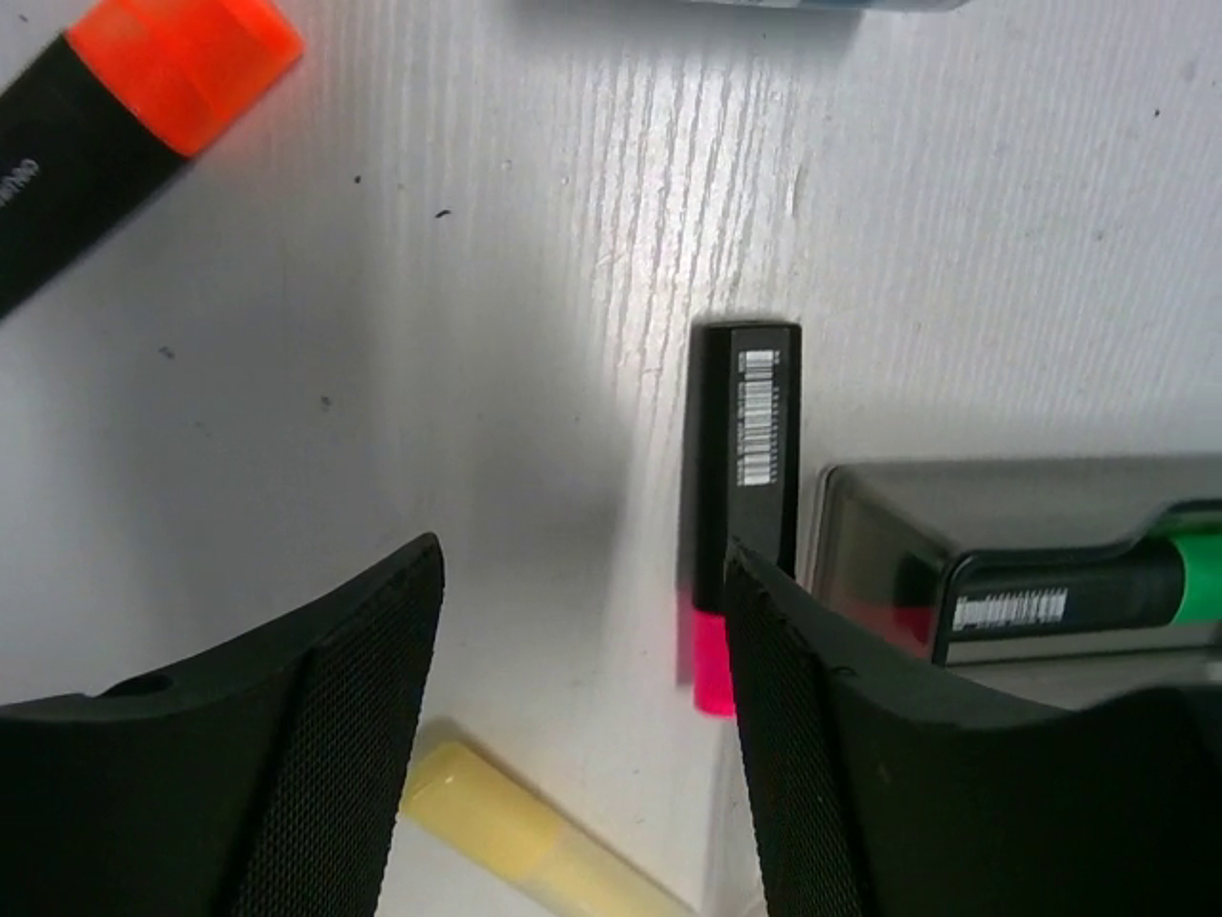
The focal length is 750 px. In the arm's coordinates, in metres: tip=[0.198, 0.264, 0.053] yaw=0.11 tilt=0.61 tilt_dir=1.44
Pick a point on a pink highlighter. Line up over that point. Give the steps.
Pink highlighter: pixel (745, 371)
Where the gripper would land: (558, 485)
Error right in the picture ≈ 0.043 m
Error up in the picture ≈ 0.031 m
Picture right, in the arm's axes = (cos(yaw), sin(yaw)) = (cos(0.11), sin(0.11)) = (0.994, 0.110)
Picture up, in the arm's axes = (-sin(yaw), cos(yaw)) = (-0.110, 0.994)
Move = error right × picture right + error up × picture up = 0.043 × (0.994, 0.110) + 0.031 × (-0.110, 0.994) = (0.039, 0.036) m
Target = tip + move = (0.198, 0.264) + (0.039, 0.036) = (0.237, 0.300) m
Distance to move = √(0.039² + 0.036²) = 0.053 m
Lined up to begin with (within 0.02 m)? 0.053 ≥ 0.02, so no
